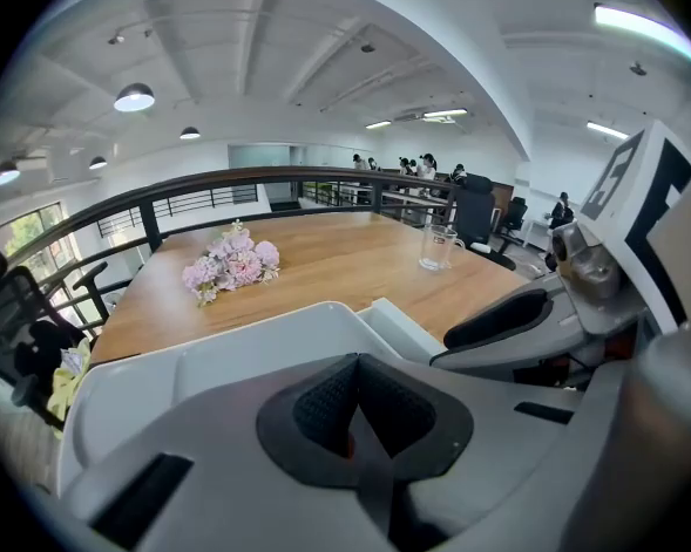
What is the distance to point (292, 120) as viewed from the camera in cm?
441.1

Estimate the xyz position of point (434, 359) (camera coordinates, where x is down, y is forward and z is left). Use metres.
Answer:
(0.061, 0.114, -0.064)

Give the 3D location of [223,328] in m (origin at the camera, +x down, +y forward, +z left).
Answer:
(0.077, 0.226, 0.177)

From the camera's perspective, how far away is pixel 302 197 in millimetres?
5764

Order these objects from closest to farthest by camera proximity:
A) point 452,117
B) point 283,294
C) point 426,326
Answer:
point 426,326, point 283,294, point 452,117

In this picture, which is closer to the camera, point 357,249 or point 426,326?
point 426,326

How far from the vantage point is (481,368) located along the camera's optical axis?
0.270ft

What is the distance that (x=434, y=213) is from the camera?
232.5 cm

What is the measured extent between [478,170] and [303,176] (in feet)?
19.561

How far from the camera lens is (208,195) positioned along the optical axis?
434.3 centimetres

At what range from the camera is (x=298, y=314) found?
0.153 metres

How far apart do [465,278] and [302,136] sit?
6.746 m

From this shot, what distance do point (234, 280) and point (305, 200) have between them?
6011 millimetres

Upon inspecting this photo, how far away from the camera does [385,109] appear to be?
14.177ft

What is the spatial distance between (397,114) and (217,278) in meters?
7.102

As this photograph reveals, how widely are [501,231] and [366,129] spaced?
5989mm

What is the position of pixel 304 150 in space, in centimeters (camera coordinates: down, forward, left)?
(-431.9, 527.5, 146.2)

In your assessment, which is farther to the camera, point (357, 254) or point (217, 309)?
point (357, 254)

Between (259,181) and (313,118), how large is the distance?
6.213m

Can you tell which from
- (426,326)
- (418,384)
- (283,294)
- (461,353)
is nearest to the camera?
(418,384)

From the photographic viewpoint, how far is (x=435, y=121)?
3901 mm

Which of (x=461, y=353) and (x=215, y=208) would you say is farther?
(x=215, y=208)

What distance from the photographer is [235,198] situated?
4.773 meters
